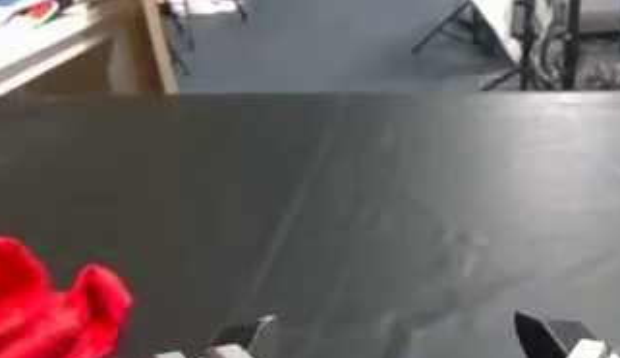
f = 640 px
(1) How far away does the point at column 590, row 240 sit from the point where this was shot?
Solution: 37.3 centimeters
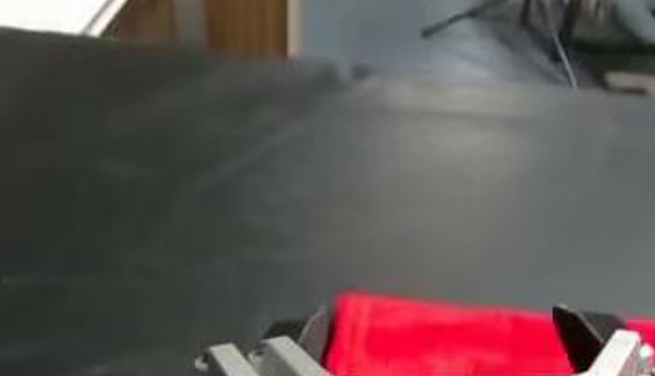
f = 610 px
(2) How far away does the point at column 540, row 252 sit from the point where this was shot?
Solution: 29.1 centimeters
